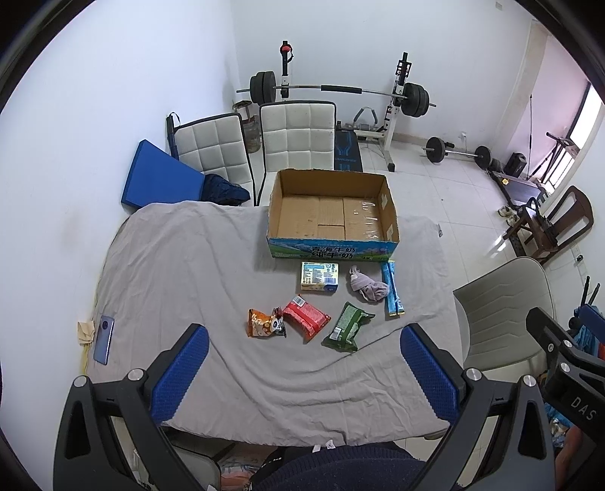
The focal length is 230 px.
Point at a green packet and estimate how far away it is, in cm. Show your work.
Location: (354, 317)
Endpoints: (337, 350), (359, 308)
Size in the image = sqrt((359 - 337)^2 + (350 - 308)^2) = 47 px
Physical size: about 11.4 cm
Depth = focal length * physical size / size in the image = 230 * 11.4 / 47 = 55.8 cm
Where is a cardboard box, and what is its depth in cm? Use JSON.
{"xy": [322, 213], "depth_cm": 70.9}
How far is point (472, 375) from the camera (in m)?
0.067
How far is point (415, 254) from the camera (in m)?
0.647
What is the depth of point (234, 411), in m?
0.426
